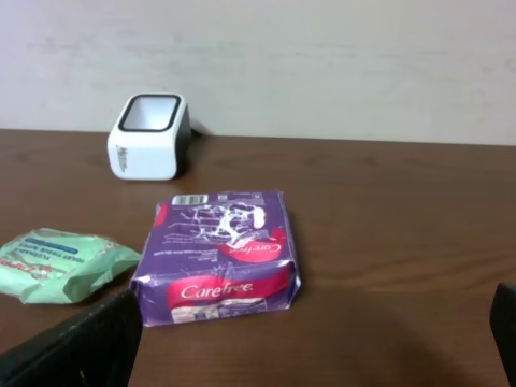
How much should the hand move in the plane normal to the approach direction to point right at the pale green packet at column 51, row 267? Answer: The gripper should go 217mm to the left and 105mm down.
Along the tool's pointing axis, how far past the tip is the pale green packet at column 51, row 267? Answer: 163mm more.
